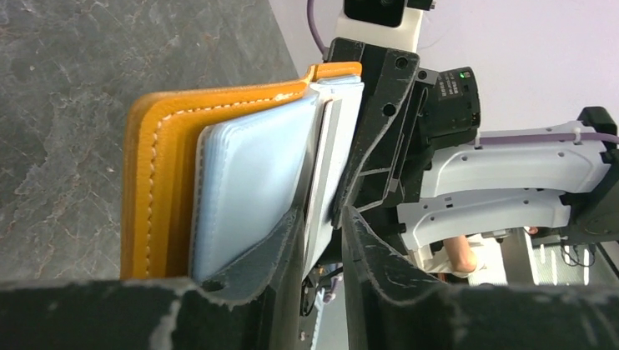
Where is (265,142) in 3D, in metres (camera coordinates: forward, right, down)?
(0.109, -0.013, -0.010)

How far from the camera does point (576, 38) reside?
585mm

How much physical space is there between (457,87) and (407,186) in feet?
0.366

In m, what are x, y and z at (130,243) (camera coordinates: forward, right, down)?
(0.085, -0.041, 0.016)

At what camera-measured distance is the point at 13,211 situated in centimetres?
19.7

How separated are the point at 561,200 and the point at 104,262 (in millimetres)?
450

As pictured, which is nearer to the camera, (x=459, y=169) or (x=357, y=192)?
(x=357, y=192)

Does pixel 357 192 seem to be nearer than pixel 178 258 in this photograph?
No

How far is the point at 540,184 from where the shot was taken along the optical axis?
0.370 m

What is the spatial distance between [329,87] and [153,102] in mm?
79

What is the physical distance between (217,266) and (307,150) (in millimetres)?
60

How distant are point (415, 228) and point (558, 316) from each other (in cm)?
44.8

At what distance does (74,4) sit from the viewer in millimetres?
255

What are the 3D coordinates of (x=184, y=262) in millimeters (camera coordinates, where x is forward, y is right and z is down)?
(95, -32, 22)

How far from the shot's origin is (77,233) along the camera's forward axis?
0.226 m

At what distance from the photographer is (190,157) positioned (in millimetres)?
90

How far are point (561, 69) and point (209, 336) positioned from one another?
76.5 cm

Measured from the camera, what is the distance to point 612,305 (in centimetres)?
3.1

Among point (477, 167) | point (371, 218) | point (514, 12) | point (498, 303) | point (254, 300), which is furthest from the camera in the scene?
point (514, 12)

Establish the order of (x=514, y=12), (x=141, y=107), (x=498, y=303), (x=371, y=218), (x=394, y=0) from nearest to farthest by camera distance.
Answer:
(x=498, y=303), (x=141, y=107), (x=394, y=0), (x=371, y=218), (x=514, y=12)

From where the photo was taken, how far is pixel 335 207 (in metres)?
0.186

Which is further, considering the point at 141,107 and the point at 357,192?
the point at 357,192

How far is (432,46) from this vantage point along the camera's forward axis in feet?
2.088
